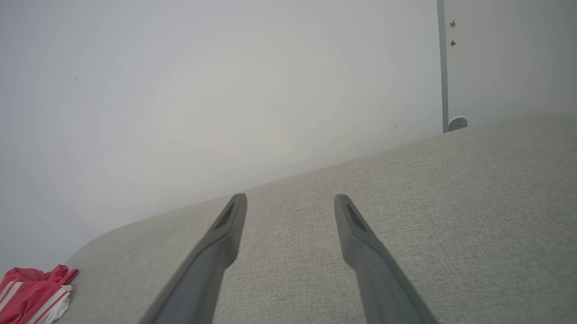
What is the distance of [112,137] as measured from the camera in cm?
58.5

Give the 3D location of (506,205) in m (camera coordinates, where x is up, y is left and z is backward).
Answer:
(-0.041, -0.212, -0.211)

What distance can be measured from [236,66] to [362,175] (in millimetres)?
341

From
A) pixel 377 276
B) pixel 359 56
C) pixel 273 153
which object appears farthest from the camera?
pixel 273 153

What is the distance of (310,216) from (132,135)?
0.533 metres

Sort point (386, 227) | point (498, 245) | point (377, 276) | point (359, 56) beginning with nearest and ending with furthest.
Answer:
point (377, 276) < point (498, 245) < point (386, 227) < point (359, 56)

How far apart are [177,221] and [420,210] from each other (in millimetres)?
421

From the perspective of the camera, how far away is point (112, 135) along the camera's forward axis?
1.908ft

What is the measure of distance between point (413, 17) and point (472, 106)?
281 mm

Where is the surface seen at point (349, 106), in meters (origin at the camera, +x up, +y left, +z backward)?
(0.126, -0.138, -0.499)

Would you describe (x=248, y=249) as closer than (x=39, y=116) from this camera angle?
Yes

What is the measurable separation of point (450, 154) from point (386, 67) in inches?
9.19

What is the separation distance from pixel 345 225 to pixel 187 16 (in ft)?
1.632

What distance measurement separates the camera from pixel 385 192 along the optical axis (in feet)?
0.926

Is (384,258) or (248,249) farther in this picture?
(248,249)

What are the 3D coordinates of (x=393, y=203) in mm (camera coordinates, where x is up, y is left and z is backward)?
(-48, -124, -263)

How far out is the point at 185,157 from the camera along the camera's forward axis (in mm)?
603

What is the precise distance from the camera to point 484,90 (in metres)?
0.507

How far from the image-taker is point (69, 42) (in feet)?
1.480

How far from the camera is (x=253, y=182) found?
633 mm

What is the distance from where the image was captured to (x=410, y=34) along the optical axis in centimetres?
41.6

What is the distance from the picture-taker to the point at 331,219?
0.909 feet

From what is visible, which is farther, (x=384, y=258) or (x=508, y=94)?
(x=508, y=94)
